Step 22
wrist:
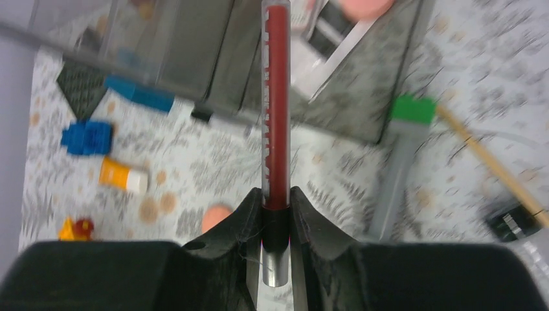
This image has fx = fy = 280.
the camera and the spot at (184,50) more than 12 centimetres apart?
yep
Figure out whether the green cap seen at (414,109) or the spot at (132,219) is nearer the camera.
the green cap seen at (414,109)
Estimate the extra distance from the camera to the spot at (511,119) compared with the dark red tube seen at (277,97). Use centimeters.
about 11 centimetres
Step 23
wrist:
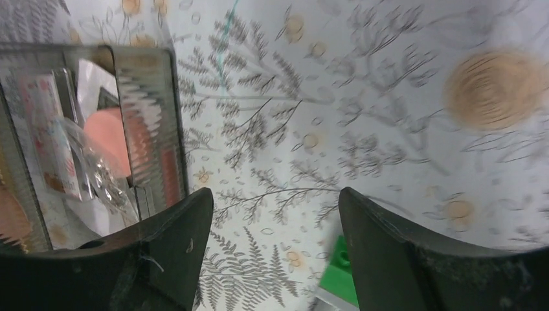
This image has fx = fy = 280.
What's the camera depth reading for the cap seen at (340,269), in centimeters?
about 16 centimetres
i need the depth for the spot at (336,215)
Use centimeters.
about 19 centimetres
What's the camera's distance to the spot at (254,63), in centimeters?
about 18 centimetres
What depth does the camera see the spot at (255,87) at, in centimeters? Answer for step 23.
about 18 centimetres
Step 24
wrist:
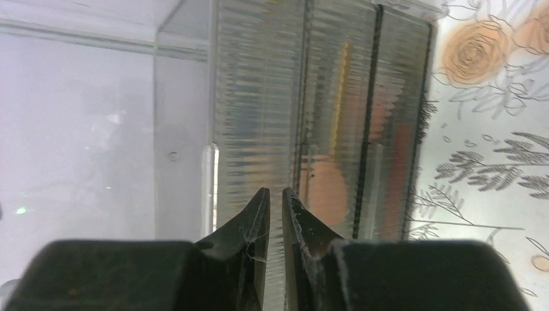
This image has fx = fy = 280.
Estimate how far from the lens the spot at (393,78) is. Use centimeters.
about 18 centimetres
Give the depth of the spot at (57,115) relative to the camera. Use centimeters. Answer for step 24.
about 60 centimetres
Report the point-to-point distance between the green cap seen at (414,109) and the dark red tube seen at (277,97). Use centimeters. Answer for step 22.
about 16 centimetres
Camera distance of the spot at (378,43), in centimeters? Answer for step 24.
about 17 centimetres
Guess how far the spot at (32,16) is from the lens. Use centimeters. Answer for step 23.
about 24 centimetres
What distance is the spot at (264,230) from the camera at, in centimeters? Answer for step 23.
about 22 centimetres
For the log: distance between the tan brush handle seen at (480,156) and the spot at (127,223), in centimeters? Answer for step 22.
about 46 centimetres
